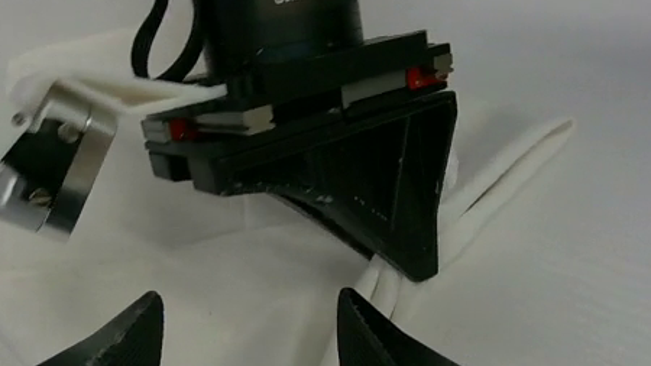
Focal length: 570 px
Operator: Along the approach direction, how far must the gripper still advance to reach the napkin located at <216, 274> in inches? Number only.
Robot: 3.4
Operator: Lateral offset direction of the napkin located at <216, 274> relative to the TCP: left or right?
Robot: left
